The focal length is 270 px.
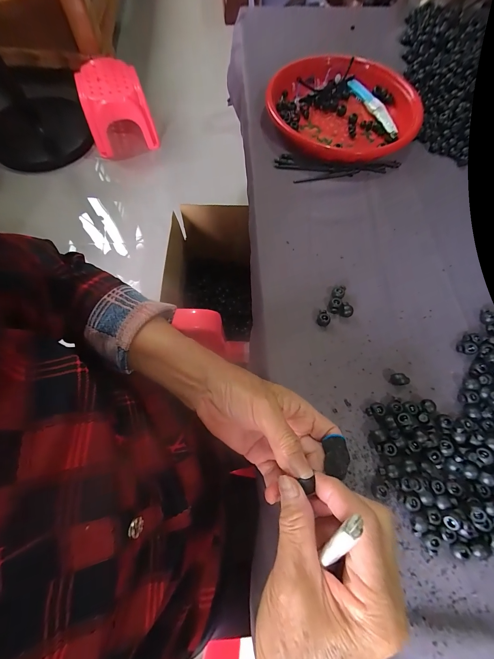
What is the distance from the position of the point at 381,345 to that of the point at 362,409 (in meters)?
0.083

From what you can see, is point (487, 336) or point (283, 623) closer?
point (283, 623)

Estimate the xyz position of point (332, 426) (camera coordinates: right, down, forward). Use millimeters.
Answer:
(75, 85, 237)

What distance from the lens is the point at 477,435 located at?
280 mm

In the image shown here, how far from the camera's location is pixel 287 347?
1.107 ft

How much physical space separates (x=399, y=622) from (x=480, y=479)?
0.659ft

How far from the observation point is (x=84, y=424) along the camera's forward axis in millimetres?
187

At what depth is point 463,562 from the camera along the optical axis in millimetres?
250

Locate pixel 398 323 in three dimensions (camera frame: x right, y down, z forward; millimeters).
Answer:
(192, -7, 344)

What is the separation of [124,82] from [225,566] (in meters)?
1.448

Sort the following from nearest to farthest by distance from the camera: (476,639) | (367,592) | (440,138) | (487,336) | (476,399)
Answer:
(367,592) < (476,639) < (476,399) < (487,336) < (440,138)

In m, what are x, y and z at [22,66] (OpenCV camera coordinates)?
(-0.970, -1.137, 1.171)

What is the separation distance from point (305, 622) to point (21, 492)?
169 millimetres

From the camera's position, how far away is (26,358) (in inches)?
7.34

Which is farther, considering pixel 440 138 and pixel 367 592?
pixel 440 138

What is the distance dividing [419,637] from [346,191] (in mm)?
515

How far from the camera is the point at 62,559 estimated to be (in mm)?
157

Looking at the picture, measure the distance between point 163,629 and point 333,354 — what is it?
313mm

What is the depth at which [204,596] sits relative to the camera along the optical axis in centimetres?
29.8

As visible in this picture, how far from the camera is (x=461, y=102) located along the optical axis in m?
0.478

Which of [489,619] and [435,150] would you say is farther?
[435,150]

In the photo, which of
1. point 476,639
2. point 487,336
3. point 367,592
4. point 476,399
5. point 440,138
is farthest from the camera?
point 440,138

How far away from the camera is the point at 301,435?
0.770 ft
